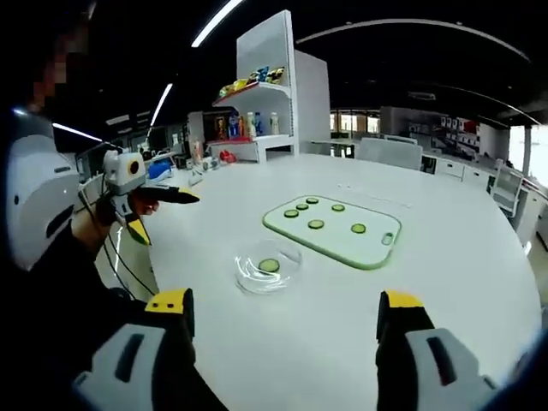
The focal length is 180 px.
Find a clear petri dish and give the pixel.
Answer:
(266, 266)

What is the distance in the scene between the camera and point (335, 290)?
0.225 m

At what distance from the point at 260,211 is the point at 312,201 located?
0.463ft

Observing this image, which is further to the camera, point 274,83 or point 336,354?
point 274,83

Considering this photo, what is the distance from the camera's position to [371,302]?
19.4 cm

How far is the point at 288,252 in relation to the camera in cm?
31.2

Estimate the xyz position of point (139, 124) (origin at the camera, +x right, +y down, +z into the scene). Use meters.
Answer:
(-5.156, -2.907, 4.373)

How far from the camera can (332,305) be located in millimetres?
202

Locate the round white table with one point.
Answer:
(445,257)

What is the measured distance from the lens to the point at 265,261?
0.285m

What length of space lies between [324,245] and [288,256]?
68 millimetres

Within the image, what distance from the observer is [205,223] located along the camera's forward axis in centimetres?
42.8

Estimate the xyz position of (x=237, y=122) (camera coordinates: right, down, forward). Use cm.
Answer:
(-35.1, -63.1, 123.3)

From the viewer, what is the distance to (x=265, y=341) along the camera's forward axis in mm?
161

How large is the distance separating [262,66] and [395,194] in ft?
4.915

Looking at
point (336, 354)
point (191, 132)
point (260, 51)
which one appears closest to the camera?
point (336, 354)

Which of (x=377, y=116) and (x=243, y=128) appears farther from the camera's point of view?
(x=377, y=116)

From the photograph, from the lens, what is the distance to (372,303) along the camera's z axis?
193mm

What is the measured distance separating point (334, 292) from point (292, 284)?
61mm
